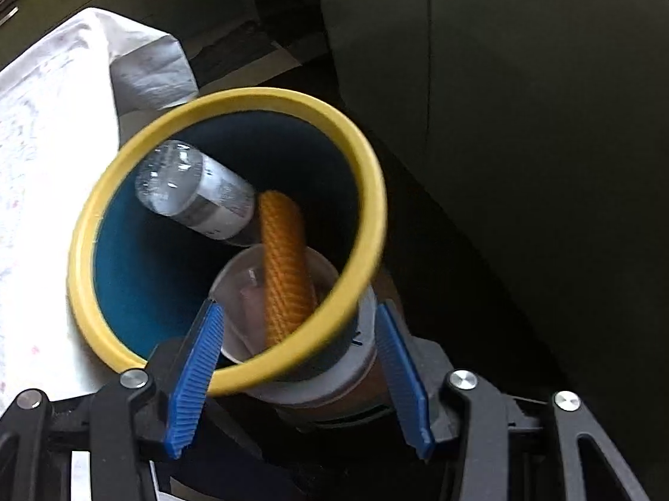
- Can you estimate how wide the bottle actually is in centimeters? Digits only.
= 5.8
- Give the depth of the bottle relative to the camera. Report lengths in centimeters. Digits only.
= 26.8
